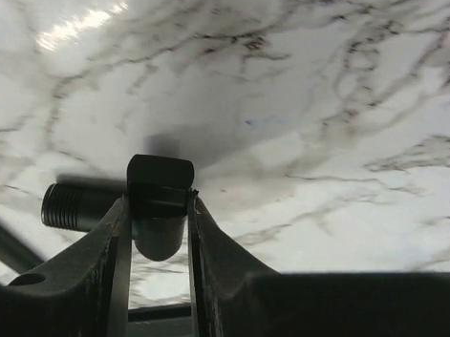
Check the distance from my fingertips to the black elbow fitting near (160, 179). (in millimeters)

About 18 millimetres

